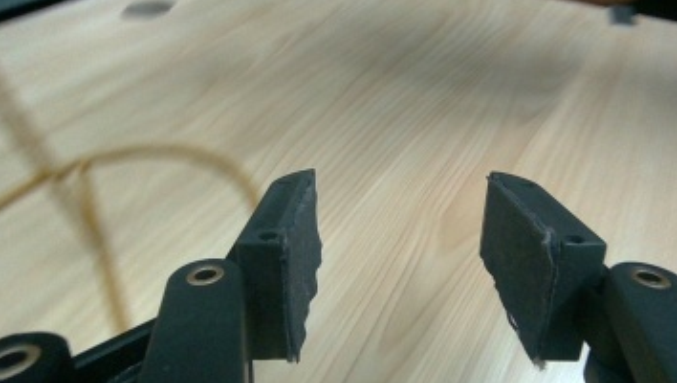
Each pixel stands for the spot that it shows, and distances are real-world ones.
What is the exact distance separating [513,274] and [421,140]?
0.630ft

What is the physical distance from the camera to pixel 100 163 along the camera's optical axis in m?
0.266

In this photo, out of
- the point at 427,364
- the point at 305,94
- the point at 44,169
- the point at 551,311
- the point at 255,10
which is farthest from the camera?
the point at 255,10

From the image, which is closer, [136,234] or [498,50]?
[136,234]

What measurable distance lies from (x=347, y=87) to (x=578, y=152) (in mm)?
170

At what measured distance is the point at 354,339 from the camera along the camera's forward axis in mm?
177

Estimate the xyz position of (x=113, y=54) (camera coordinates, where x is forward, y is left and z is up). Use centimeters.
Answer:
(37.2, 19.5, 11.9)

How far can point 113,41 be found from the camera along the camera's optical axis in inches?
15.38

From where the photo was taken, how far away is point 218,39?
0.387 meters

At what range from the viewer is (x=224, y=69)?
13.64 inches

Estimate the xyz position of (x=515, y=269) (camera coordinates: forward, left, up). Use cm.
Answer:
(8.6, -3.8, -1.6)

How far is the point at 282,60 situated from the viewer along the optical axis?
354 millimetres

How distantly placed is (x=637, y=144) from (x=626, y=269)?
24.4 cm

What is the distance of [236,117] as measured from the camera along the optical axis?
0.298 m

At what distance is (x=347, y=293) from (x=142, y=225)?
0.119 meters

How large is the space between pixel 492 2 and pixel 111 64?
1.227 ft

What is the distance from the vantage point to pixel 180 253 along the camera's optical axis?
214 millimetres

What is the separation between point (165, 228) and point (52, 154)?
4.47 inches

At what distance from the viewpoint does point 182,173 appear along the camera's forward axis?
0.841 ft

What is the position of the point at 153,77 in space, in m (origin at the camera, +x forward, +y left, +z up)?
(0.342, 0.147, 0.091)

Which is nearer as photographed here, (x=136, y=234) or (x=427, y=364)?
(x=427, y=364)

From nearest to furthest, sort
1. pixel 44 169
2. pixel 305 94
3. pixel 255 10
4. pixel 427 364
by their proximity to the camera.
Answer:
pixel 427 364, pixel 44 169, pixel 305 94, pixel 255 10

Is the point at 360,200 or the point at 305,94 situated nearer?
the point at 360,200
